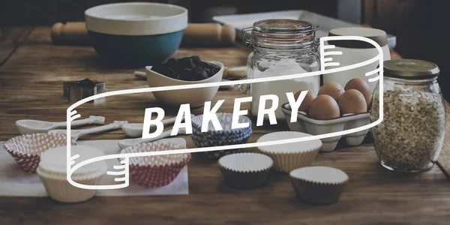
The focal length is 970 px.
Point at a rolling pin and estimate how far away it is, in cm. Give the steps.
Position in the image: (188, 37)
Edges: (50, 34), (235, 35)
Size in the image = √((235 − 50)² + (35 − 34)²) = 185 px
Real size ≈ 40.9 cm
Distance from the camera = focal length × real size / size in the image = 970 × 40.9 / 185 = 214.4 cm
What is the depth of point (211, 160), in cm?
139.3
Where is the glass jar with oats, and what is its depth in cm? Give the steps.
Position in the image: (409, 116)
Edges: (408, 170), (411, 59)
Size in the image = √((411 − 408)² + (170 − 59)²) = 111 px
Real size ≈ 15.1 cm
Distance from the camera = focal length × real size / size in the image = 970 × 15.1 / 111 = 132.0 cm
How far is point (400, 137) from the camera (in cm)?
131.8
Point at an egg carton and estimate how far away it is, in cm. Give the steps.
Position in the image: (330, 127)
Edges: (286, 121), (367, 132)
Size in the image = √((367 − 286)² + (132 − 121)²) = 82 px
Real size ≈ 12.0 cm
Distance from the camera = focal length × real size / size in the image = 970 × 12.0 / 82 = 142.0 cm
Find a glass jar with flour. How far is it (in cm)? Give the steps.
Position in the image: (281, 59)
Edges: (266, 118), (291, 19)
Size in the image = √((291 − 266)² + (118 − 19)²) = 102 px
Real size ≈ 16.2 cm
Distance from the camera = focal length × real size / size in the image = 970 × 16.2 / 102 = 154.1 cm
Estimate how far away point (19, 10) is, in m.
2.75
